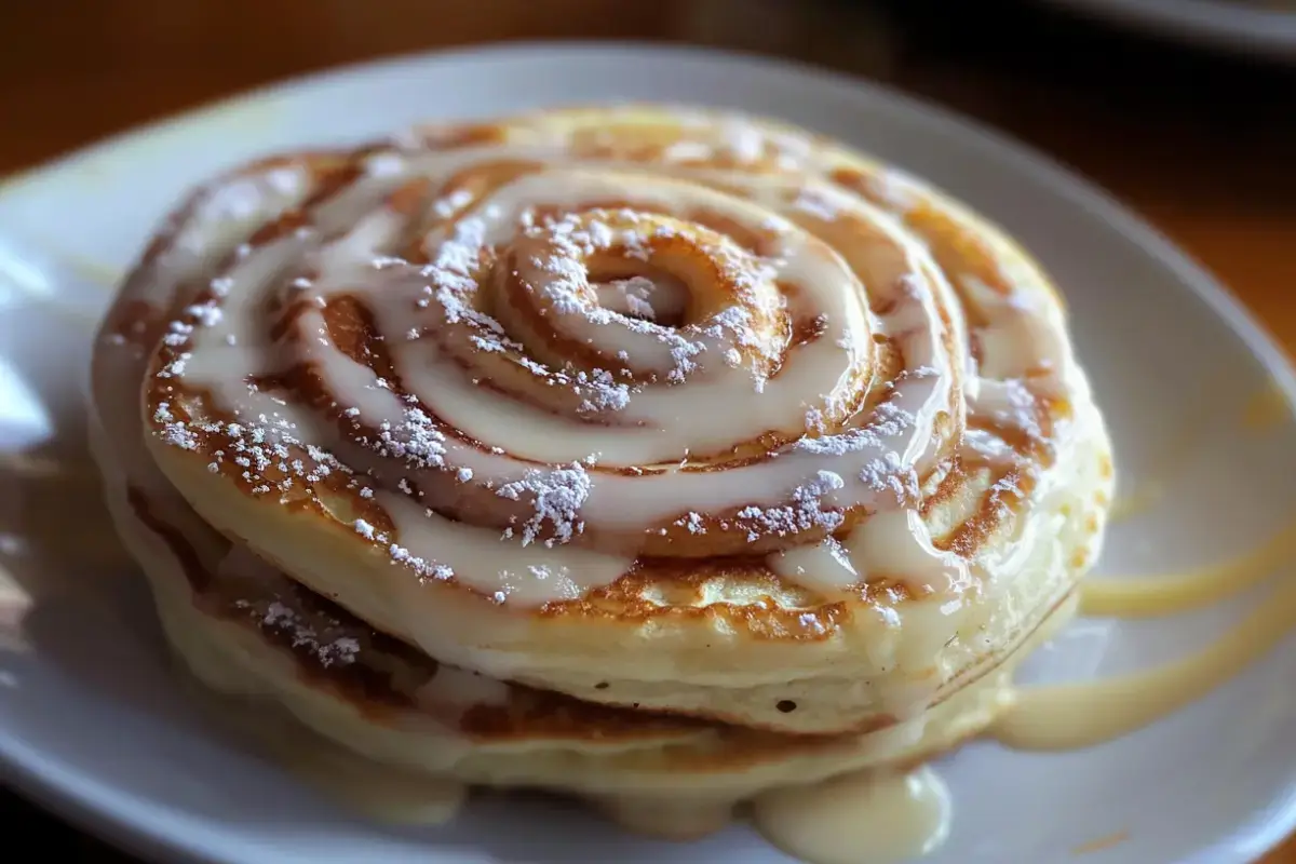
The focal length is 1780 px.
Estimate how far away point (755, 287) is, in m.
0.236
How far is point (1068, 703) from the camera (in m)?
0.236
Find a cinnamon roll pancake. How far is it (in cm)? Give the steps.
Position in the image: (598, 448)
Edges: (102, 409), (1104, 495)
Span in the image = √((1104 − 102)² + (495 − 409)²) = 1006 px
Real span ≈ 12.5 cm
Depth = focal length × real span ÷ span in the image = 1780 × 12.5 ÷ 1006 = 22.1 cm
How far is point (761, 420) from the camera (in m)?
0.221
